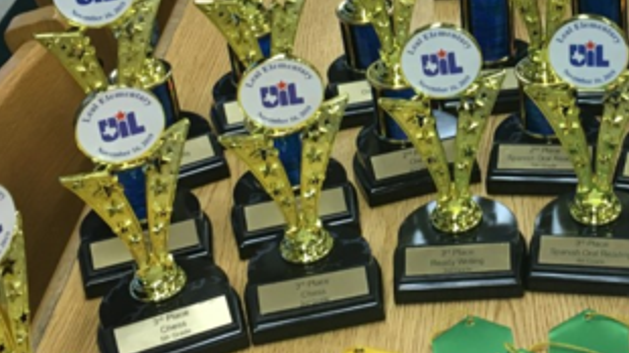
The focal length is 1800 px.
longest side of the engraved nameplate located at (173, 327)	7.4 centimetres
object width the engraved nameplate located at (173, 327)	2.1 centimetres
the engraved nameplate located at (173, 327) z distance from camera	110.9 centimetres
